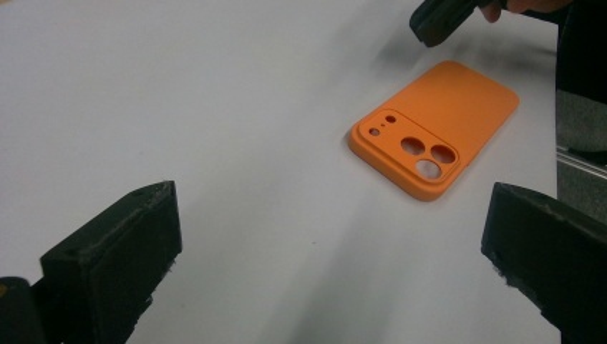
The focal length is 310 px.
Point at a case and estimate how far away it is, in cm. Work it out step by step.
Pixel: (435, 128)
Edges: (398, 91), (475, 159)
Span in pixels = sqrt((475 - 398)**2 + (159 - 91)**2) = 103 px
Actual span ~ 7.6 cm
Depth = focal length * actual span / span in pixels = 310 * 7.6 / 103 = 22.9 cm
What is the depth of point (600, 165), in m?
1.10
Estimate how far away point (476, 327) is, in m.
0.16
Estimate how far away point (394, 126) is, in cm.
22.0
